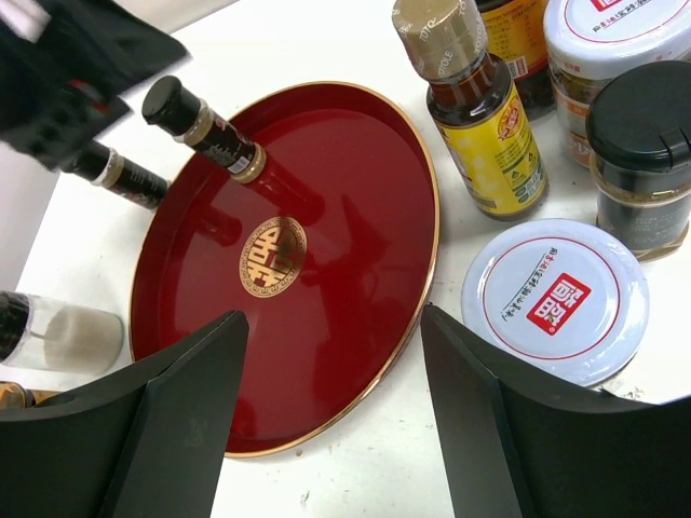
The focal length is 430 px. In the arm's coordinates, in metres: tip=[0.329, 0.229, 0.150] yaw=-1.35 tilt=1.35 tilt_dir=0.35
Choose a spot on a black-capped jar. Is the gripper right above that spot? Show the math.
Black-capped jar: at (639, 118)
Where the gripper would land: (452, 374)
Error right in the image ~ 0.108 m
Error up in the image ~ 0.058 m
Image right, in the arm's axes = (cos(yaw), sin(yaw)) = (cos(-1.35), sin(-1.35)) = (0.219, -0.976)
Image up, in the arm's axes = (-sin(yaw), cos(yaw)) = (0.976, 0.219)
Move = error right * image right + error up * image up = 0.108 * (0.219, -0.976) + 0.058 * (0.976, 0.219) = (0.080, -0.093) m
Target = tip + move = (0.329, 0.229) + (0.080, -0.093) = (0.409, 0.136) m
Length of the move = sqrt(0.080**2 + (-0.093)**2) = 0.123 m
Lined up (within 0.02 m)? 0.123 >= 0.02, so no
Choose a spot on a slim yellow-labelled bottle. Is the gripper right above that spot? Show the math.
Slim yellow-labelled bottle: at (473, 101)
Where the gripper would land: (452, 374)
Error right in the image ~ 0.057 m
Error up in the image ~ 0.089 m
Image right, in the arm's axes = (cos(yaw), sin(yaw)) = (cos(-1.35), sin(-1.35)) = (0.219, -0.976)
Image up, in the arm's axes = (-sin(yaw), cos(yaw)) = (0.976, 0.219)
Move = error right * image right + error up * image up = 0.057 * (0.219, -0.976) + 0.089 * (0.976, 0.219) = (0.099, -0.036) m
Target = tip + move = (0.329, 0.229) + (0.099, -0.036) = (0.428, 0.193) m
Length of the move = sqrt(0.099**2 + (-0.036)**2) = 0.105 m
Lined up (within 0.02 m)? 0.105 >= 0.02, so no
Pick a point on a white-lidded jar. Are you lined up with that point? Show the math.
White-lidded jar: at (598, 40)
Where the gripper would land: (452, 374)
Error right in the image ~ 0.108 m
Error up in the image ~ 0.105 m
Image right, in the arm's axes = (cos(yaw), sin(yaw)) = (cos(-1.35), sin(-1.35)) = (0.219, -0.976)
Image up, in the arm's axes = (-sin(yaw), cos(yaw)) = (0.976, 0.219)
Move = error right * image right + error up * image up = 0.108 * (0.219, -0.976) + 0.105 * (0.976, 0.219) = (0.126, -0.082) m
Target = tip + move = (0.329, 0.229) + (0.126, -0.082) = (0.455, 0.147) m
Length of the move = sqrt(0.126**2 + (-0.082)**2) = 0.150 m
Lined up (within 0.02 m)? 0.150 >= 0.02, so no
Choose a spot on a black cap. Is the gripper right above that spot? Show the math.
Black cap: at (171, 107)
Where the gripper would land: (452, 374)
Error right in the image ~ -0.149 m
Error up in the image ~ 0.192 m
Image right, in the arm's axes = (cos(yaw), sin(yaw)) = (cos(-1.35), sin(-1.35)) = (0.219, -0.976)
Image up, in the arm's axes = (-sin(yaw), cos(yaw)) = (0.976, 0.219)
Move = error right * image right + error up * image up = -0.149 * (0.219, -0.976) + 0.192 * (0.976, 0.219) = (0.155, 0.187) m
Target = tip + move = (0.329, 0.229) + (0.155, 0.187) = (0.484, 0.416) m
Length of the move = sqrt(0.155**2 + 0.187**2) = 0.243 m
Lined up (within 0.02 m)? 0.243 >= 0.02, so no
